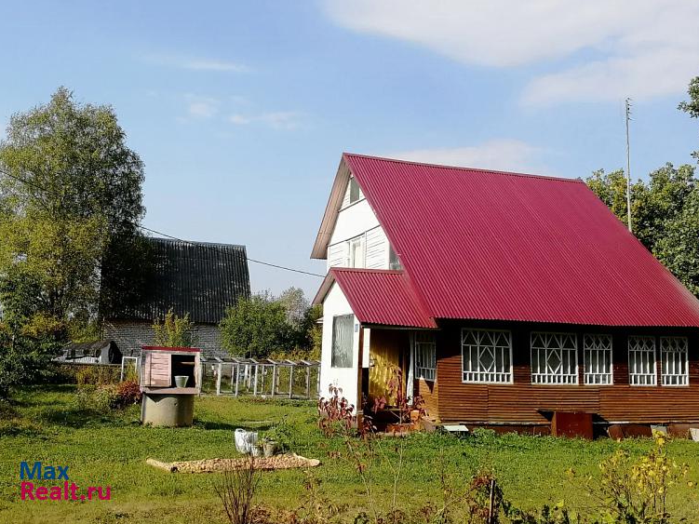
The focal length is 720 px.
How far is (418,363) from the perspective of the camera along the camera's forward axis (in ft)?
60.7

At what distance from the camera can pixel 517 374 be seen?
58.3ft

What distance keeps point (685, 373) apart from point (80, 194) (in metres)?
29.8

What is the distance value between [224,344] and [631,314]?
22.3m

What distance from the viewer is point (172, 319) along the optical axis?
128 ft

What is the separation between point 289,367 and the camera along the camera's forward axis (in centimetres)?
2836

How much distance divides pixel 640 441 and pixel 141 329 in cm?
2849

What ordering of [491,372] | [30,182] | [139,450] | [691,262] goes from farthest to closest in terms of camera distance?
[30,182]
[691,262]
[491,372]
[139,450]

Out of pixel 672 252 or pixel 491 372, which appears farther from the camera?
pixel 672 252

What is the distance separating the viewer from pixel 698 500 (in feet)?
35.5

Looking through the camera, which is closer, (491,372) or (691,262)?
(491,372)

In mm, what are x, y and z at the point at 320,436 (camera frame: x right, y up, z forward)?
(-632, -3816, 15802)

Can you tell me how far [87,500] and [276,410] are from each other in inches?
514

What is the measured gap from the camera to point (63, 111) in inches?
1466

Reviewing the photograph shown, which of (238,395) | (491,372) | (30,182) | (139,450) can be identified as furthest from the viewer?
(30,182)

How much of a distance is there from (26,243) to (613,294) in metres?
27.7

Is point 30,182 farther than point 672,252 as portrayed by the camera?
Yes

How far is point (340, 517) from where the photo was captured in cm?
845

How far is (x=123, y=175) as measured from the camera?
1540 inches

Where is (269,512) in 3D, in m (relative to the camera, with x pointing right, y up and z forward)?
(-0.93, -2.91, 8.38)

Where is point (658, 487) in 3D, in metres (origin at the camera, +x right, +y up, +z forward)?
(2.84, -2.07, 6.61)

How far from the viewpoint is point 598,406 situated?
60.8ft

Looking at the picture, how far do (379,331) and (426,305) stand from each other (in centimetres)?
239
